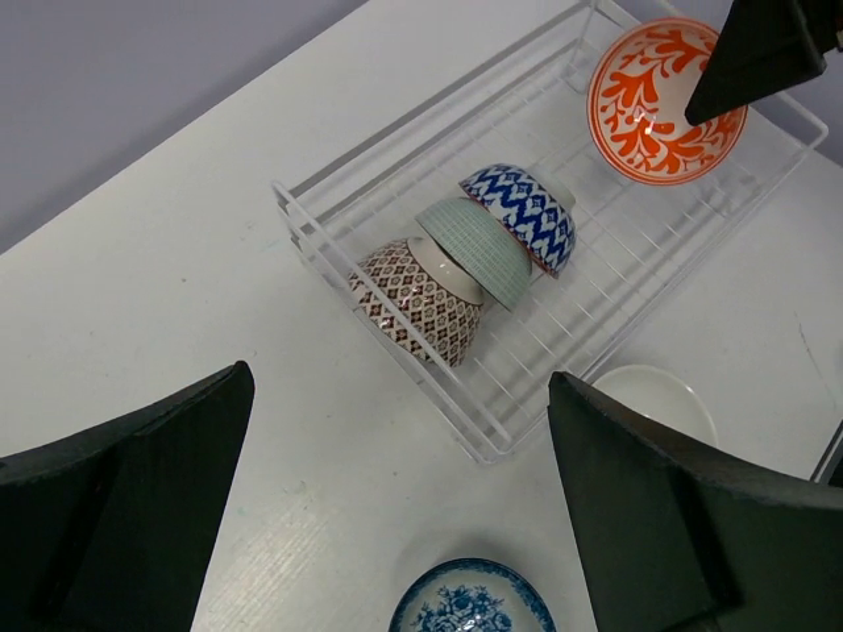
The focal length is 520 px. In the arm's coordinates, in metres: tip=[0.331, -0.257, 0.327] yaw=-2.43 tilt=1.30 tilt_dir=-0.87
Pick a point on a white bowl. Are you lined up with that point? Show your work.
White bowl: at (651, 391)
Spot straight below the gripper: (390, 491)
Gap right in the picture: about 0.217 m
Gap up in the picture: about 0.081 m
Picture right, in the arm's axes = (cos(yaw), sin(yaw)) = (cos(-2.43), sin(-2.43)) = (-0.757, -0.653)
Picture up, in the arm's axes = (-sin(yaw), cos(yaw)) = (0.653, -0.757)
Move = gap right * picture right + gap up * picture up = 0.217 * (-0.757, -0.653) + 0.081 * (0.653, -0.757) = (-0.111, -0.203) m
Goal = tip + move = (0.331, -0.257) + (-0.111, -0.203) = (0.220, -0.460) m
Length of the move = sqrt((-0.111)^2 + (-0.203)^2) = 0.231 m
Lined up (within 0.02 m)? 0.231 >= 0.02, so no
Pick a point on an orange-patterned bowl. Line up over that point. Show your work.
Orange-patterned bowl: at (646, 78)
Spot straight below the gripper: (390, 491)
Gap right in the picture: about 0.171 m
Gap up in the picture: about 0.264 m
Picture right, in the arm's axes = (cos(yaw), sin(yaw)) = (cos(-2.43), sin(-2.43)) = (-0.757, -0.653)
Picture up, in the arm's axes = (-sin(yaw), cos(yaw)) = (0.653, -0.757)
Move = gap right * picture right + gap up * picture up = 0.171 * (-0.757, -0.653) + 0.264 * (0.653, -0.757) = (0.043, -0.312) m
Goal = tip + move = (0.331, -0.257) + (0.043, -0.312) = (0.374, -0.569) m
Length of the move = sqrt(0.043^2 + (-0.312)^2) = 0.315 m
Lined up to begin with (within 0.02 m)? 0.315 >= 0.02, so no
